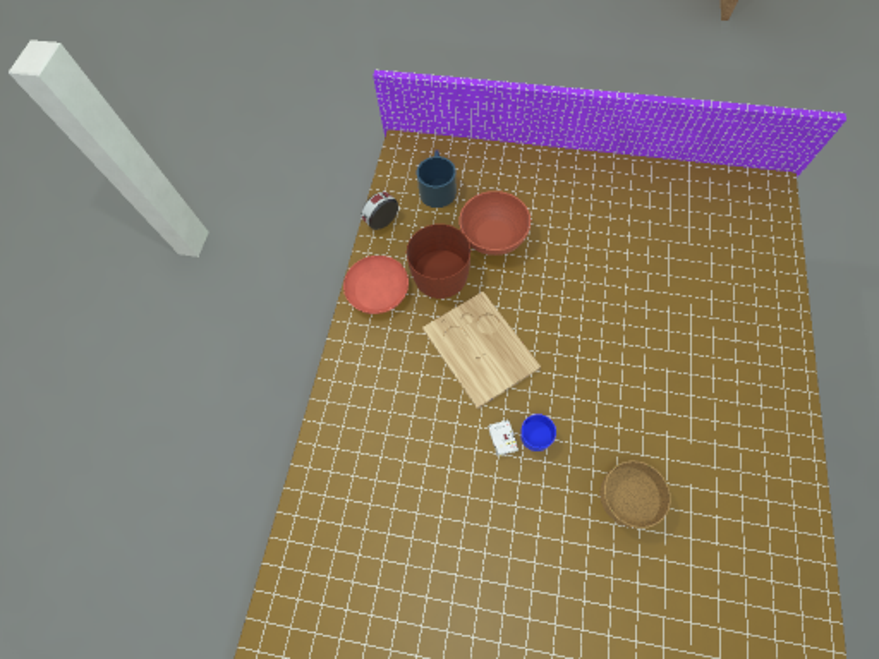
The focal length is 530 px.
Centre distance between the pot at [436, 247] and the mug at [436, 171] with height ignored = 225 mm
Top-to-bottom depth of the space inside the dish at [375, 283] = 26 mm
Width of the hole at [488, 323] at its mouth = 48 mm
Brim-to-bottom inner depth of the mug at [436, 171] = 69 mm
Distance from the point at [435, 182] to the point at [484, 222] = 166 mm
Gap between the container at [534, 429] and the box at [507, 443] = 12 mm
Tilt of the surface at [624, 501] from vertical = 90 degrees
